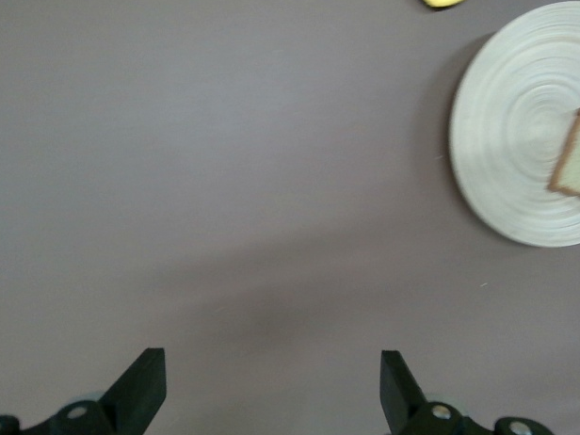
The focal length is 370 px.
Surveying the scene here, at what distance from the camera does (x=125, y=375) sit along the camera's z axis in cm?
12.7

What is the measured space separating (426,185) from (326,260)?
16.3cm

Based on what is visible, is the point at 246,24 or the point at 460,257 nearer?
the point at 246,24

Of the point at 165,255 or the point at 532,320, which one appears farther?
the point at 532,320

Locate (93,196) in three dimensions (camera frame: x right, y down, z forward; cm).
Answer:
(-22.7, -2.5, 42.5)

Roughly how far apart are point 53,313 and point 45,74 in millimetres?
273

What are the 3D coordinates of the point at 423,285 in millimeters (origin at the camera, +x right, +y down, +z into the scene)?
(180, 92, 488)

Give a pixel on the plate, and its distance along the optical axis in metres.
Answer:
(521,130), 0.467 metres

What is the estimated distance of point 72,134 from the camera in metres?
0.415

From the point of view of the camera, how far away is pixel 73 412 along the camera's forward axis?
4.08 inches

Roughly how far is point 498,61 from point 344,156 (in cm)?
22.4

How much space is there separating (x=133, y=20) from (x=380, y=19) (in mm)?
287

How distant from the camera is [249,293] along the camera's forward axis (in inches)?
18.17

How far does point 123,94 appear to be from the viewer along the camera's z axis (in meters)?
0.415

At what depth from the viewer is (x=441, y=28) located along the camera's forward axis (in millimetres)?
448

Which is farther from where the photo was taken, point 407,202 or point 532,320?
point 532,320

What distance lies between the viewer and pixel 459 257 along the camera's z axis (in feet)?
1.603

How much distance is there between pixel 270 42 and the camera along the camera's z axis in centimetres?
42.7
